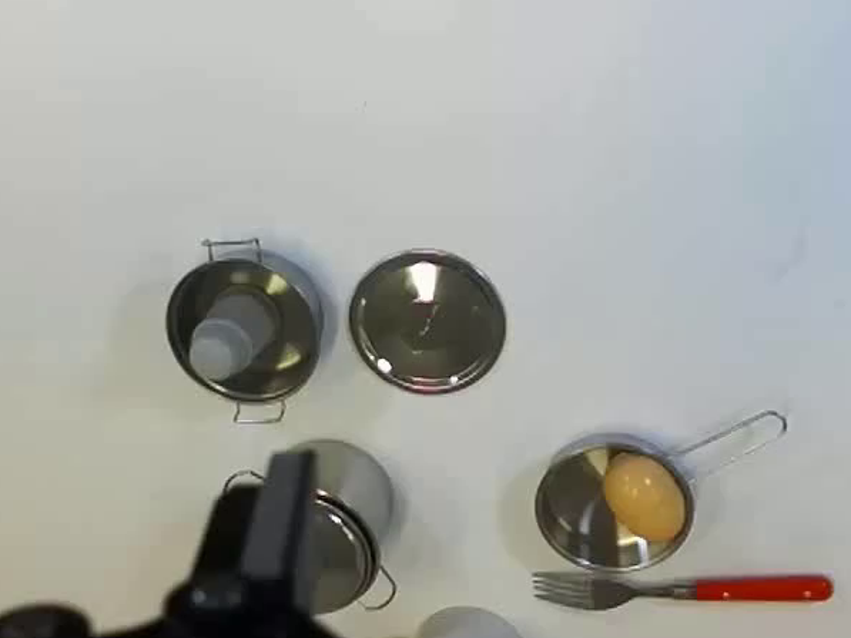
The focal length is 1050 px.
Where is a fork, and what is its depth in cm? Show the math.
Location: (575, 590)
Opposite edges: (535, 591), (831, 594)
Size in pixels = √((831 - 535)² + (594 - 591)²) = 296 px
Physical size ≈ 19.8 cm
Distance from the camera = focal length · physical size / size in pixels = 1050 · 19.8 / 296 = 70.2 cm
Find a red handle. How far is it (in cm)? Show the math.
Location: (796, 586)
Opposite edges: (693, 588), (833, 588)
Size in pixels = 833 - 693 = 140 px
Physical size ≈ 8.9 cm
Distance from the camera = focal length · physical size / size in pixels = 1050 · 8.9 / 140 = 66.8 cm
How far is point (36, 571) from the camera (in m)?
0.861
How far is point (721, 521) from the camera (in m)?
0.692
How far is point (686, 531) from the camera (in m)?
0.668
